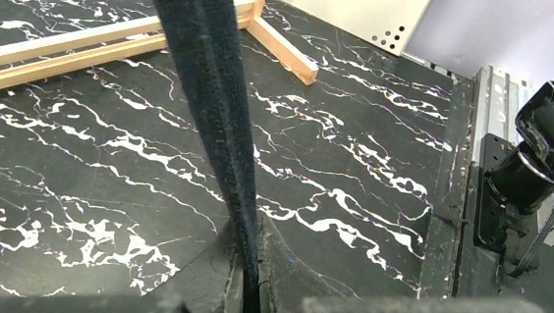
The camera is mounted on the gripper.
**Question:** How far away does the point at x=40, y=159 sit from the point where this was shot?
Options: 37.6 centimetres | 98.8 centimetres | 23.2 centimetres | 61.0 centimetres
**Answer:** 37.6 centimetres

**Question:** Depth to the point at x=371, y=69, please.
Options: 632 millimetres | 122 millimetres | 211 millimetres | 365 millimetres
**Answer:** 632 millimetres

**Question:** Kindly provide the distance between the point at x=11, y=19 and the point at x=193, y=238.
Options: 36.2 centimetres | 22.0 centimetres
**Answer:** 36.2 centimetres

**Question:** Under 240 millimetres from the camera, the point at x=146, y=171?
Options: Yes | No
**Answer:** No

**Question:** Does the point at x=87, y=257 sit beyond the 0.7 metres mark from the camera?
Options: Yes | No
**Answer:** No

